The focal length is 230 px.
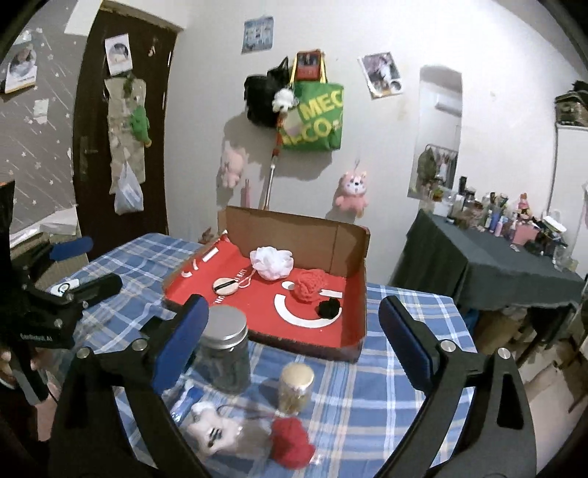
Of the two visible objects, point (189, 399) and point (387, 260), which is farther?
point (387, 260)

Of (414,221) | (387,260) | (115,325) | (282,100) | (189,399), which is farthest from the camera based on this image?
(387,260)

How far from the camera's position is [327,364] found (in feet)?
1.009

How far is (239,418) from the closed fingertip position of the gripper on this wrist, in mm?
224

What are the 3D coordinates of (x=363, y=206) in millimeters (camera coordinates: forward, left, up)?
(1237, -406, 157)

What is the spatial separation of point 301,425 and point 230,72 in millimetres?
1669

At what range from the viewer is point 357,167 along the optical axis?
1231mm

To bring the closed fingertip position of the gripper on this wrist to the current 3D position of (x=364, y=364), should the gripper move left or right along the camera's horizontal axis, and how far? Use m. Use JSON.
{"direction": "right", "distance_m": 0.115}

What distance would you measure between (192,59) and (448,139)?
1809 millimetres

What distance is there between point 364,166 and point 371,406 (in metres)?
1.209

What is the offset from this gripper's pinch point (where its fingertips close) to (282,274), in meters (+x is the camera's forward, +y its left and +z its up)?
(0.363, 0.021, -0.051)

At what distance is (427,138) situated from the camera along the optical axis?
1.055 metres

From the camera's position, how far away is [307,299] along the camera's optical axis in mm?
439

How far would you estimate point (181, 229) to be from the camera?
171.7 centimetres

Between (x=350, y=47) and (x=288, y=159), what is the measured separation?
817 mm

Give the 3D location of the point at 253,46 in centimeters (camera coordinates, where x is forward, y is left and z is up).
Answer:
(107.1, 25.0, 121.0)

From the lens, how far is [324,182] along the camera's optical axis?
1310 mm

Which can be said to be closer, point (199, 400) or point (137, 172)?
point (199, 400)

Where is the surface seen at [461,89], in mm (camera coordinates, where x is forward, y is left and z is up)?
(862, -1024, 871)

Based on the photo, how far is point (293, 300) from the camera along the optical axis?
45.0 centimetres

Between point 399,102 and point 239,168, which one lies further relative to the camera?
point 239,168

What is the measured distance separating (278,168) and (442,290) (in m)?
1.105

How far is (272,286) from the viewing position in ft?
1.607

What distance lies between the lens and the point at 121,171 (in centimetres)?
107.7

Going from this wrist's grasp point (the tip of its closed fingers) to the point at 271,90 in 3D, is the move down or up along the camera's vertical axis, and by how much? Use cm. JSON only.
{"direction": "up", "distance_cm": 76.4}

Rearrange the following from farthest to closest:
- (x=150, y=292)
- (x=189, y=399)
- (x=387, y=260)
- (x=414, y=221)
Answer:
(x=387, y=260) > (x=414, y=221) > (x=150, y=292) > (x=189, y=399)

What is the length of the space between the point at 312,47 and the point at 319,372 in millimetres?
1508
